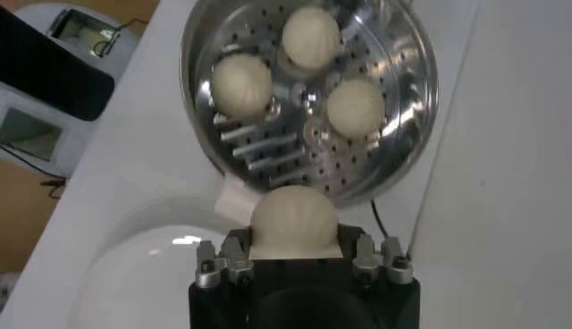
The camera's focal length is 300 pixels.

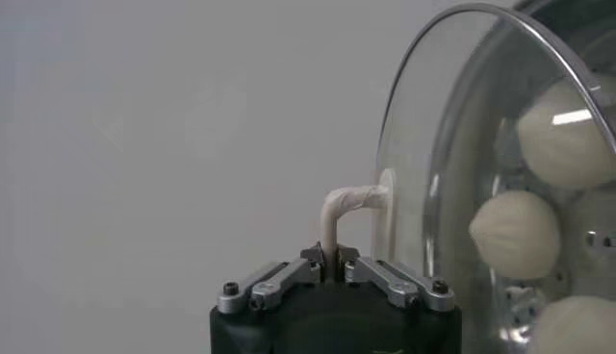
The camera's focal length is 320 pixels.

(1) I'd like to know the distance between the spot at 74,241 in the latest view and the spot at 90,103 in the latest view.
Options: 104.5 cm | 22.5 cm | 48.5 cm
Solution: 22.5 cm
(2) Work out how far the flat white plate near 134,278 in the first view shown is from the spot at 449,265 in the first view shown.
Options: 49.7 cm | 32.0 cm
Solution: 49.7 cm
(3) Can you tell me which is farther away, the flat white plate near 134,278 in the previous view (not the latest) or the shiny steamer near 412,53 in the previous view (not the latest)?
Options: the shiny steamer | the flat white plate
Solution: the flat white plate
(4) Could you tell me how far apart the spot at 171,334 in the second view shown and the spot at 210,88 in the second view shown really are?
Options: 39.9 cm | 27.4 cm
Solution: 39.9 cm
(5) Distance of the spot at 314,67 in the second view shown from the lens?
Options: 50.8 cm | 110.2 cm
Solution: 50.8 cm
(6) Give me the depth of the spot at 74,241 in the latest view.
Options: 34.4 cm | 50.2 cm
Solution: 50.2 cm
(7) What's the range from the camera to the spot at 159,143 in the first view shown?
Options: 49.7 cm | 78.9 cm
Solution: 49.7 cm
